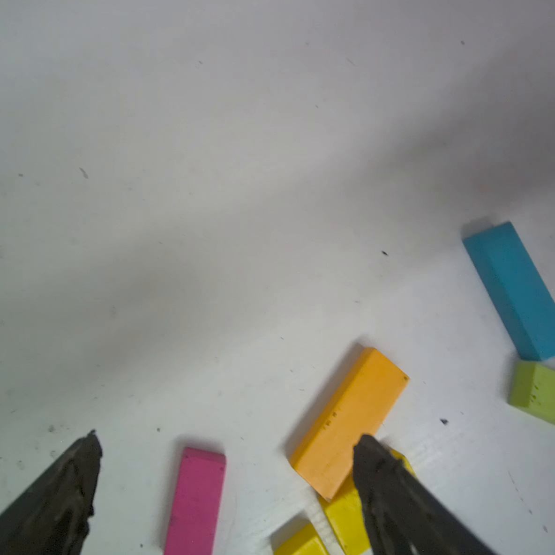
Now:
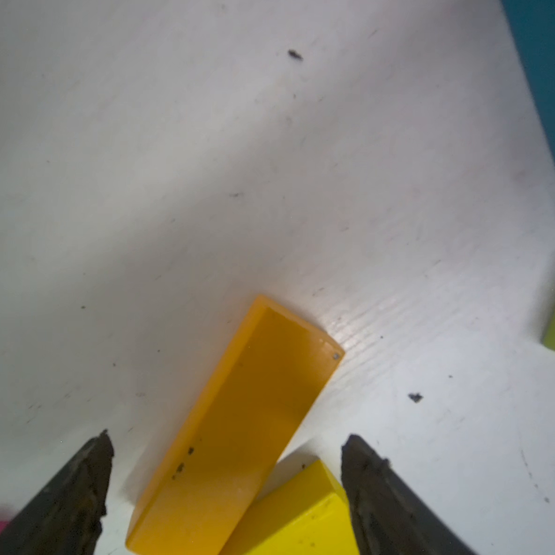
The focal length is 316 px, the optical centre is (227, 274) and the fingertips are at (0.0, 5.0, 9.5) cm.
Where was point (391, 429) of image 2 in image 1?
[432, 439]
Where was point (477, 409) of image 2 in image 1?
[479, 436]
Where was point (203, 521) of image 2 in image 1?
[335, 462]
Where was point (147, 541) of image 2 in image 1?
[304, 467]
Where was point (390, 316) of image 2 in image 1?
[428, 373]
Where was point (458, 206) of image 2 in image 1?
[456, 325]
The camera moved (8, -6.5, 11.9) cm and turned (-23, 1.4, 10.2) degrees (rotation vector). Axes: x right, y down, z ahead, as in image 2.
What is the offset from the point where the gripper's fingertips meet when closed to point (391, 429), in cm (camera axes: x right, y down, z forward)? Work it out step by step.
In image 1: (432, 439)
Lens distortion: small
Corrected for the turn = (432, 439) rotated by (23, -1.4, -10.2) degrees = (416, 266)
Parallax in y = 266 - 429 = -163 px
Pixels from centre = 266 - 274 = -8 px
Depth = (focal length × move down - pixels from centre × move ahead) / parallax = (316 × (-6.5) - (-8) × 11.9) / (-163) = (-2054 - (-95.2)) / (-163) = -1958.8 / (-163) = 12.0 cm
Right of the camera ≈ 6.2 cm
Down from the camera ≈ 5.5 cm
From the fingertips = (right, down, depth) - fingertips = (6.2, 5.5, 12.0) - (0.0, 5.0, 9.5) = (6.2, 0.5, 2.5) cm
Would closing now pinch that exact spot? no
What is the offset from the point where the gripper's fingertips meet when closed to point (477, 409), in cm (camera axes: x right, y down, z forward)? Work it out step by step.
In image 1: (479, 436)
Lens distortion: small
Corrected for the turn = (479, 436) rotated by (23, -1.4, -10.2) degrees = (458, 256)
Parallax in y = 256 - 409 = -153 px
Pixels from centre = 256 - 274 = -18 px
Depth = (focal length × move down - pixels from centre × move ahead) / parallax = (316 × (-6.5) - (-18) × 11.9) / (-153) = (-2054 - (-214.2)) / (-153) = -1839.8 / (-153) = 12.0 cm
Right of the camera ≈ 9.5 cm
Down from the camera ≈ 4.8 cm
From the fingertips = (right, down, depth) - fingertips = (9.5, 4.8, 12.0) - (0.0, 5.0, 9.5) = (9.5, -0.2, 2.5) cm
Would closing now pinch that exact spot? no
